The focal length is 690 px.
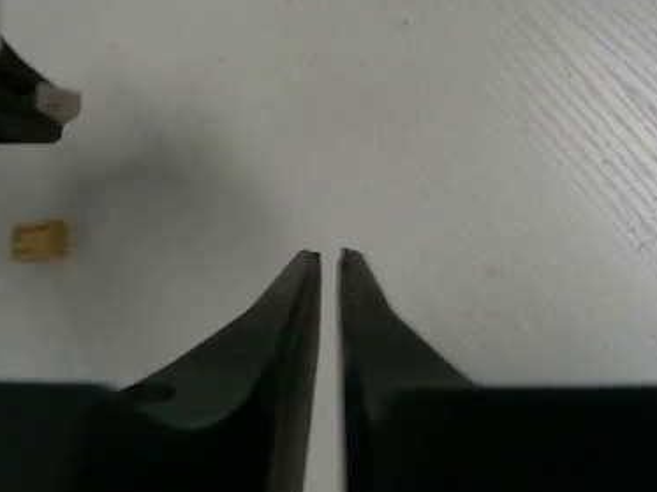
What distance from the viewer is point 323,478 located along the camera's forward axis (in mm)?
329

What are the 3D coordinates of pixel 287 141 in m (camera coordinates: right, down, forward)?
(-0.021, -0.054, 0.355)

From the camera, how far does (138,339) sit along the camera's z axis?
0.384 m

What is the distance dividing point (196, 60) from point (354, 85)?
0.102 m

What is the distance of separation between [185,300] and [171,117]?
0.103m

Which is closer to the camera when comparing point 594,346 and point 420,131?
point 594,346

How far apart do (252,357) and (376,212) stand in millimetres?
242

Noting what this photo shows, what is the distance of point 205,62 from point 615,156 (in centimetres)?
22.4

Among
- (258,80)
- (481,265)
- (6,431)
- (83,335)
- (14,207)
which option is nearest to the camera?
(6,431)

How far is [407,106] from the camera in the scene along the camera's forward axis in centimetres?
32.7

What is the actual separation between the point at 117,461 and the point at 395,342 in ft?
0.186

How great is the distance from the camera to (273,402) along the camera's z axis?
0.100 m

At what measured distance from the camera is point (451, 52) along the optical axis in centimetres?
32.0

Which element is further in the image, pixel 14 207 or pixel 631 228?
pixel 14 207

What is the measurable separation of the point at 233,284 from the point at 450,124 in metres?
0.137

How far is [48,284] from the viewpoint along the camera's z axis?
417mm

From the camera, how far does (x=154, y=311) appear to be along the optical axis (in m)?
0.381

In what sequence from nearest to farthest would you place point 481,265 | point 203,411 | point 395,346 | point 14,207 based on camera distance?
point 203,411, point 395,346, point 481,265, point 14,207

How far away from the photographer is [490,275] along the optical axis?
11.93 inches

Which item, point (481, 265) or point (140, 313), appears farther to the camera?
point (140, 313)

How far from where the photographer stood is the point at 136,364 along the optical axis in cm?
38.3

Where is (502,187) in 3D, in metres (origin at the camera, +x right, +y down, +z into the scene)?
(0.078, -0.026, 0.304)

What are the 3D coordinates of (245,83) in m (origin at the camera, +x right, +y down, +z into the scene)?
(-0.045, -0.088, 0.370)
